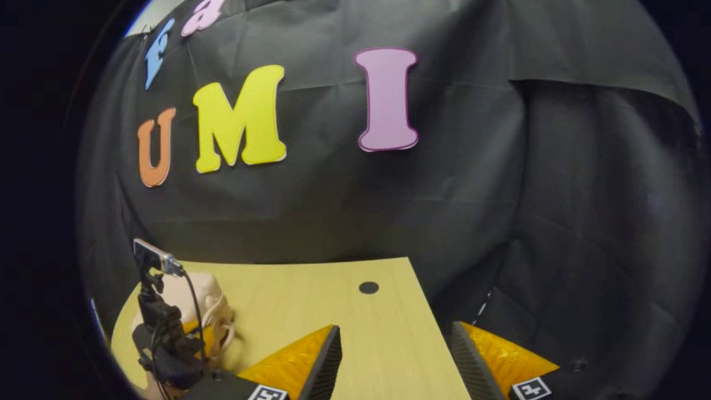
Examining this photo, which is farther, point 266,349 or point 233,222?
point 233,222

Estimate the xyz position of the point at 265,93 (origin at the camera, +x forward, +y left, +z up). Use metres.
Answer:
(0.694, 0.259, 0.345)

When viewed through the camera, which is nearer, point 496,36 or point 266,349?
point 266,349

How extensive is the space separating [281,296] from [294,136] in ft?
1.623

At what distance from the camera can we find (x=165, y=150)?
2.311 ft

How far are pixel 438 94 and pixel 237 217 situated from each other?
71.9cm

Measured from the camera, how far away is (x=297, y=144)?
2.435 feet

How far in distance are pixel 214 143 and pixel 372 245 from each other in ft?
2.008

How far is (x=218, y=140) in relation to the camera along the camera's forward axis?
73.3 cm

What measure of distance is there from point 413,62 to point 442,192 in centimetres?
44.4

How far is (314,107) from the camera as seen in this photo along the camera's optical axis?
71.0 centimetres

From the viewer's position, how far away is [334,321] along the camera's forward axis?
58.3 centimetres

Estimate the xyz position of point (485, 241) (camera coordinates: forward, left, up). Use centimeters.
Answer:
(85.4, -44.5, -15.4)

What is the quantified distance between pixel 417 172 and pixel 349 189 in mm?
201

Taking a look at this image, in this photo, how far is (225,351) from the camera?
1.500 feet

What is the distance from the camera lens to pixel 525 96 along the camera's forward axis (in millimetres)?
706

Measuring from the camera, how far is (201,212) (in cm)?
79.1

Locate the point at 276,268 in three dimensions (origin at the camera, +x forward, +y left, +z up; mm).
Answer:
(832, 260, -240)

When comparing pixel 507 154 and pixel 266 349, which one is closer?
pixel 266 349

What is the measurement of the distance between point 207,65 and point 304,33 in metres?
0.317

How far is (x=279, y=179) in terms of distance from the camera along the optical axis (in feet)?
2.527
